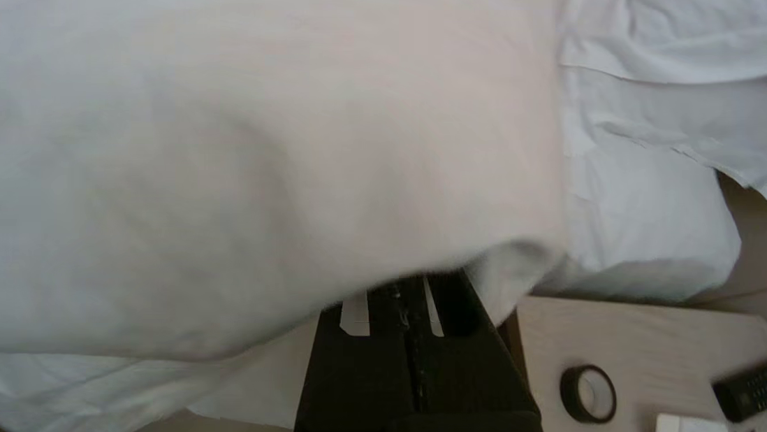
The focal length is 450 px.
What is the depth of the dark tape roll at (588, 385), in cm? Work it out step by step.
Physical span ≈ 5.7 cm
Edge pixels: (588, 365), (588, 422)
Span in pixels = 422 - 365 = 57 px
Depth = focal length * physical span / span in pixels = 450 * 5.7 / 57 = 45.0 cm
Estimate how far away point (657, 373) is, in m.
0.514
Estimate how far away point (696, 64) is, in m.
0.444
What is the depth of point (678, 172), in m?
0.549
